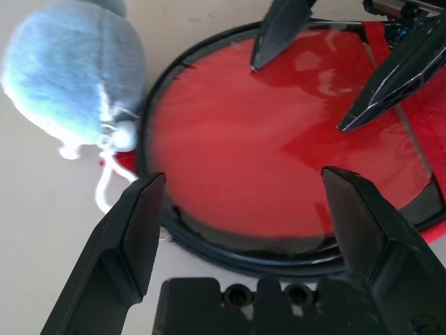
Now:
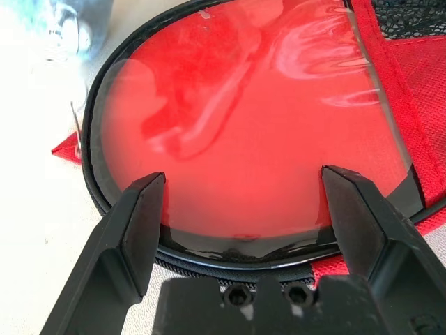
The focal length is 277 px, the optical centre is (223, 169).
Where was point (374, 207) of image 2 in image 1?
on the gripper
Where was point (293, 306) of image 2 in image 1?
on the gripper
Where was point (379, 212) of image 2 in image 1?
on the gripper
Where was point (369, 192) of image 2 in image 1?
on the gripper
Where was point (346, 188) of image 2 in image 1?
on the gripper
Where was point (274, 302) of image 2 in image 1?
on the gripper
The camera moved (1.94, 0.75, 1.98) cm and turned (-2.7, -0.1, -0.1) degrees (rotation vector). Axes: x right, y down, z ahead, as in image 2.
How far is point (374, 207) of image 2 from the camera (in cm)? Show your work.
Match in image 1: it moves with the camera, so can't triangulate
Depth ≈ 8.4 cm
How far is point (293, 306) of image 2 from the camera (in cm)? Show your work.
Match in image 1: it moves with the camera, so can't triangulate
Depth ≈ 5.7 cm
